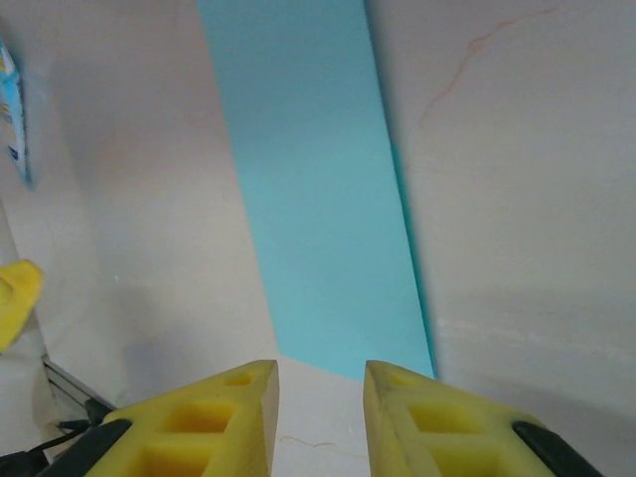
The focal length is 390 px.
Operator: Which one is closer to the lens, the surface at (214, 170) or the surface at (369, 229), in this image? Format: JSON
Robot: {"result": "surface at (369, 229)"}
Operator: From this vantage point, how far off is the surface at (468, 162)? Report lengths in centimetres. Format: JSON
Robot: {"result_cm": 12.9}
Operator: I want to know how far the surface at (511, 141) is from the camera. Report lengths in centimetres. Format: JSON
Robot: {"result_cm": 11.9}
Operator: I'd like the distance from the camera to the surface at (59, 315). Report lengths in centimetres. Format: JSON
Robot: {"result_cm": 52.8}
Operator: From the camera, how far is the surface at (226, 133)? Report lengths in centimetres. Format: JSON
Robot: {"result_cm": 20.6}
